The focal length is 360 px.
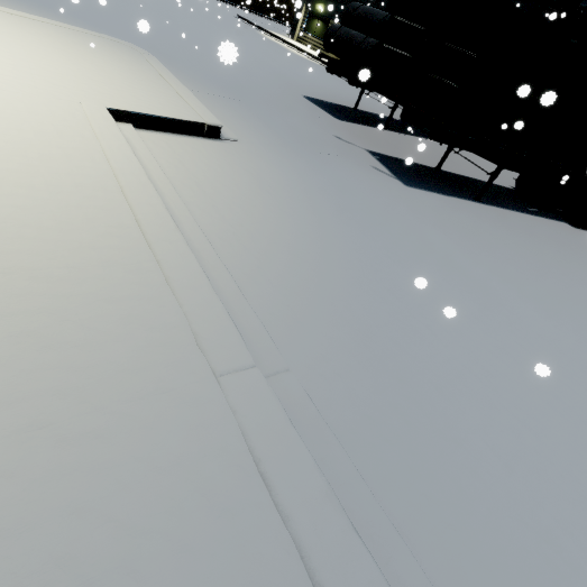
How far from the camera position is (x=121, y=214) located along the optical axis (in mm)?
3378

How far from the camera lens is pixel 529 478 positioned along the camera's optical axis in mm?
3136

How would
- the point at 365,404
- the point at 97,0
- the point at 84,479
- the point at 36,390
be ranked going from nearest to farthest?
the point at 84,479, the point at 36,390, the point at 365,404, the point at 97,0

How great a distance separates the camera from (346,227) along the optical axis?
5589 millimetres

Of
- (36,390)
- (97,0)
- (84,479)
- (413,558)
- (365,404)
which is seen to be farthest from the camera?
(97,0)

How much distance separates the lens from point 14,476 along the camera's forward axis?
5.40ft

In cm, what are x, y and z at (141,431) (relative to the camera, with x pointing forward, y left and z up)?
(200, 85, -76)

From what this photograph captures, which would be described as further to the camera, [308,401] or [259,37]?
[259,37]

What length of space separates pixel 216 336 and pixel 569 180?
492 inches

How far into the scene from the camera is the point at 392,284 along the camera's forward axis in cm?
475

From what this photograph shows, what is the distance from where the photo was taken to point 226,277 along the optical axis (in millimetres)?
3529

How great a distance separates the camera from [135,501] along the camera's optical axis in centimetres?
175

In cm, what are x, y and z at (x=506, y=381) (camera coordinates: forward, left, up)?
(405, -230, -93)

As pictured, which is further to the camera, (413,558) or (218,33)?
(218,33)

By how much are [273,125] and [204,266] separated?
6406 mm

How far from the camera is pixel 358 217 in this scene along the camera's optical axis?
6083 millimetres

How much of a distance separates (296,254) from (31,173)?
292 centimetres

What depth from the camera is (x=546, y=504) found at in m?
2.99

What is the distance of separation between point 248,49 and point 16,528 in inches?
829

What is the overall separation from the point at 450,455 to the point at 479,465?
251 mm

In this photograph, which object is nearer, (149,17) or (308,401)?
(308,401)

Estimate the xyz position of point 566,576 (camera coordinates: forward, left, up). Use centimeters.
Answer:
(260, -184, -190)

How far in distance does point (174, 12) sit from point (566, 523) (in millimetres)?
25532
